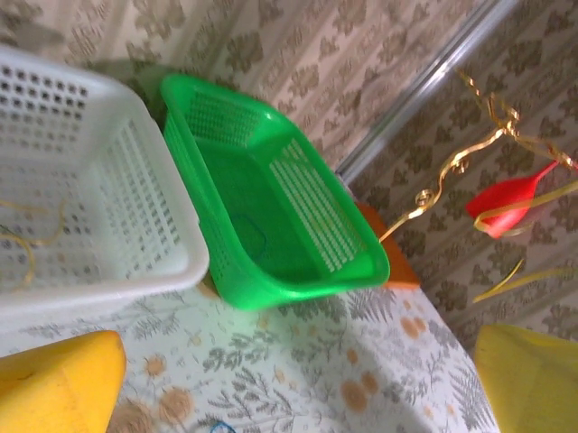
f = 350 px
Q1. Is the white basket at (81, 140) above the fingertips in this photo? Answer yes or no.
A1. Yes.

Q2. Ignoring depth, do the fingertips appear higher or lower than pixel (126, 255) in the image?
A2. Lower.

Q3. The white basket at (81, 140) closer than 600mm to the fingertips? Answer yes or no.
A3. Yes.

